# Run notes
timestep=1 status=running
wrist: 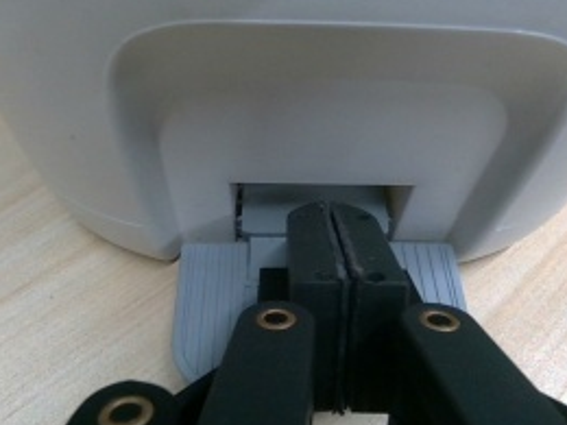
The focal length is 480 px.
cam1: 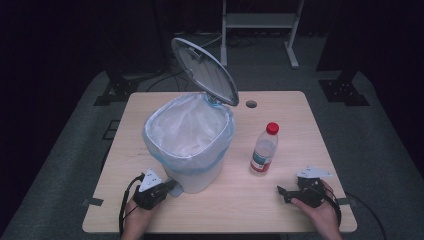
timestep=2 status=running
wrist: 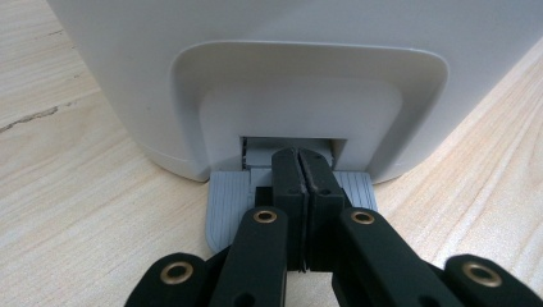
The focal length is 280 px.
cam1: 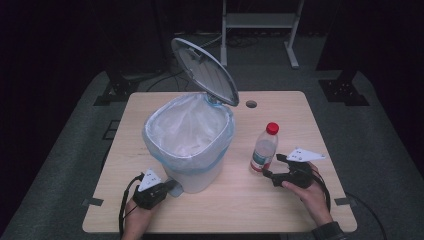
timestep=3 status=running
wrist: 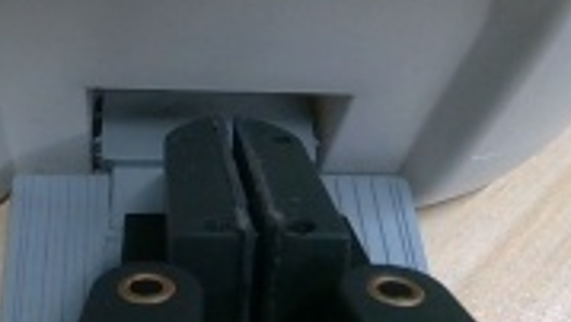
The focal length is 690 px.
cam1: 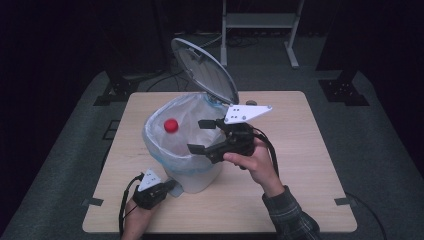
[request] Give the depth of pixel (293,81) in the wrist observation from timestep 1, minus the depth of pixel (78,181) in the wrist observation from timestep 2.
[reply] -2.0 inches.
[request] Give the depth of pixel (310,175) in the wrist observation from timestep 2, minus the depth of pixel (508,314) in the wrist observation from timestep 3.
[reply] -1.9 inches.
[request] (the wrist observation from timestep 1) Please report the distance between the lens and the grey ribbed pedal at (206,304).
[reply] Approx. 3.7 inches.
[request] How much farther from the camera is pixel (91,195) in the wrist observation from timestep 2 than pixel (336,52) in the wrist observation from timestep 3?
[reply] 0.9 inches.
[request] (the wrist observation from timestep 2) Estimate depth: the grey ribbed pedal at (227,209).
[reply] Approx. 3.7 inches.
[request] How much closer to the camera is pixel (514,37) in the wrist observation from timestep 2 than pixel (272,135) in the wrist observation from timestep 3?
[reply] 1.1 inches.
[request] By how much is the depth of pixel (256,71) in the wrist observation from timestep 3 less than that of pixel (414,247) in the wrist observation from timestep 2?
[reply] 0.9 inches.
